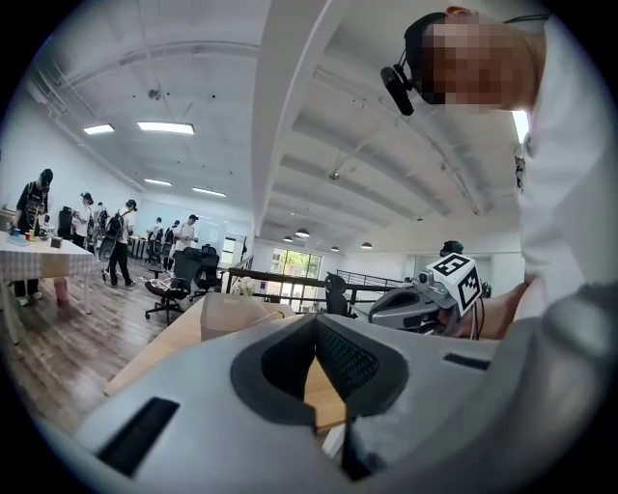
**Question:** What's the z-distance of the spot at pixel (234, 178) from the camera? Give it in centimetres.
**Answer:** 461.1 cm

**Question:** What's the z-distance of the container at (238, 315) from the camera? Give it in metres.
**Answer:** 0.650 m

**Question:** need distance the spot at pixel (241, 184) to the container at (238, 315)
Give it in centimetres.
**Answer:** 546.3 cm

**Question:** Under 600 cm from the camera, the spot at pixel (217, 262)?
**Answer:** yep

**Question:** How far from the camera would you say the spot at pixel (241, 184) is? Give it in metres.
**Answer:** 4.912 m

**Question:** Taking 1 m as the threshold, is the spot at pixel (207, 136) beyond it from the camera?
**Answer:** yep

